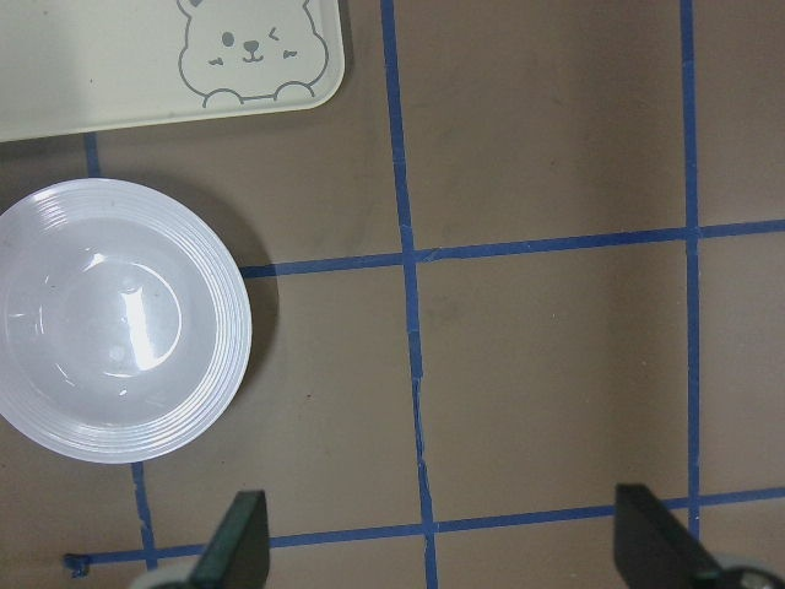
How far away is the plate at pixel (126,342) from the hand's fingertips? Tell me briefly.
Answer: Roughly 15.3 inches.
